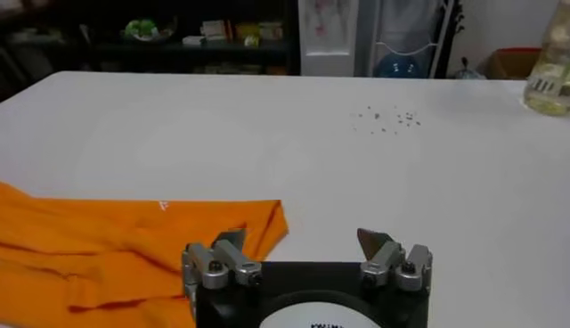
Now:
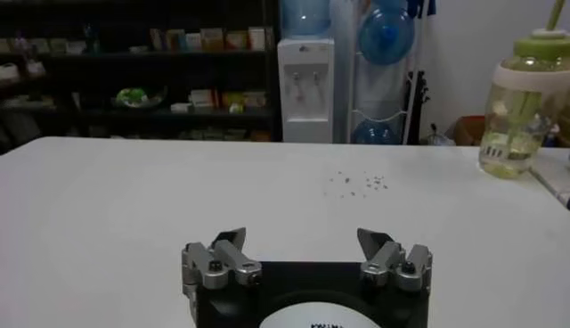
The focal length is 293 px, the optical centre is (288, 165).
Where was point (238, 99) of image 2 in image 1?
[253, 31]
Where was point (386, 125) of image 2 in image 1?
[412, 59]
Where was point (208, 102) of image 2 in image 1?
[222, 35]
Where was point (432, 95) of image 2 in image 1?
[467, 25]
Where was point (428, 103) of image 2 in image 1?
[462, 34]
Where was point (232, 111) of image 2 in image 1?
[246, 45]
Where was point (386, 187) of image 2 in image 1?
[420, 124]
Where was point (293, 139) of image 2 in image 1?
[312, 74]
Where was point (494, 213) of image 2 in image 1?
[536, 152]
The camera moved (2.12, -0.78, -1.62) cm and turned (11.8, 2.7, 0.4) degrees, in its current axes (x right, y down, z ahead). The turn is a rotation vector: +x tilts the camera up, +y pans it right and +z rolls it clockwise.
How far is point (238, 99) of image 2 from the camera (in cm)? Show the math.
Match in image 1: (253, 31)
Lens distortion: small
Without the rotation = (253, 31) rotated by (-11.8, -2.7, -0.4) degrees = (241, 98)
Shift in x = 241 - 238 = 3 px, too small to triangulate
Depth by eye: about 197.6 cm
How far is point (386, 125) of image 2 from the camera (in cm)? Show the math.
Match in image 1: (412, 59)
Lens distortion: small
Without the rotation = (412, 59) rotated by (-11.8, -2.7, -0.4) degrees = (390, 124)
Shift in x = 390 - 386 = 4 px, too small to triangulate
Depth by eye: about 182.2 cm
